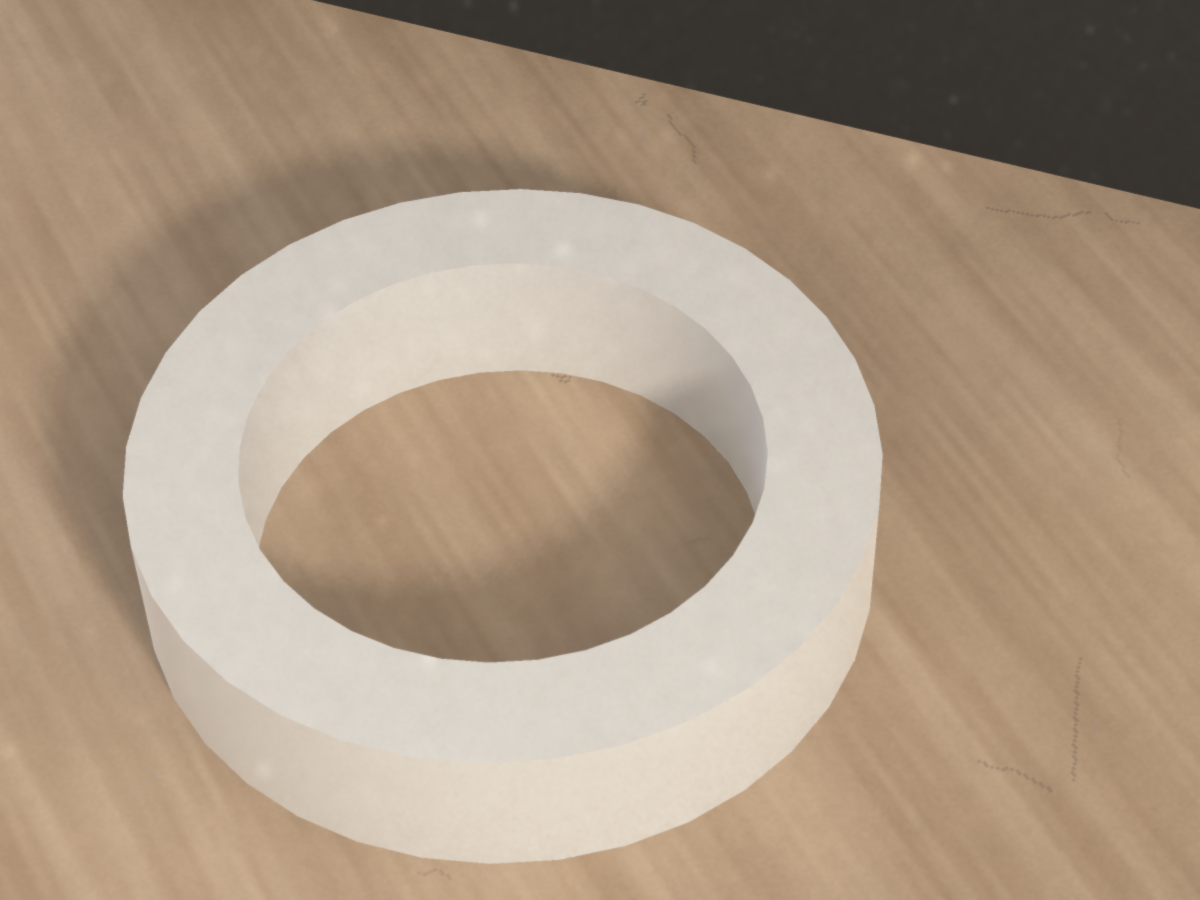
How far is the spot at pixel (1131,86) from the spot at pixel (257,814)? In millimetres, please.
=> About 184 mm.
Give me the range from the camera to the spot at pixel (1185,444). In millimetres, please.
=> About 430 mm.
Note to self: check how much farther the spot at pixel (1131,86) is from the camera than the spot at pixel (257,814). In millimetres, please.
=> About 63 mm.
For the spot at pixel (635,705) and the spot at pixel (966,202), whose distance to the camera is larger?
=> The spot at pixel (966,202).
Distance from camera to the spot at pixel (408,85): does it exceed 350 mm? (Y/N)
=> Y.
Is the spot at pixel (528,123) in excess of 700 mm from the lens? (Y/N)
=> N.
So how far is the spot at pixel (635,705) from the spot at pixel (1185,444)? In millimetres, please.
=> About 111 mm.
